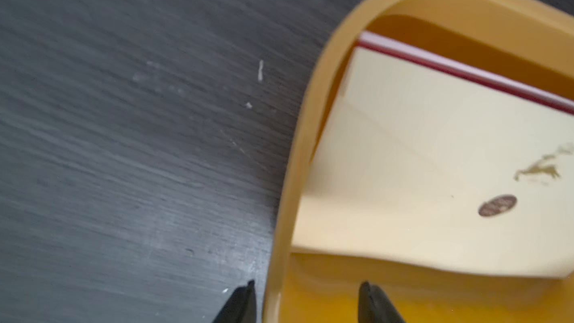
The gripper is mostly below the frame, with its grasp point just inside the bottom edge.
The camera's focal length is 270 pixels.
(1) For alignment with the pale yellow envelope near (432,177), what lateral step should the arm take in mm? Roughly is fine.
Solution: right by 63
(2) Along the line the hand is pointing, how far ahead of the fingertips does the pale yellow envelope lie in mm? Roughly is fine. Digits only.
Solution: 49
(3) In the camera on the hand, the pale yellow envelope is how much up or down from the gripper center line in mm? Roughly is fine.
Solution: up by 19
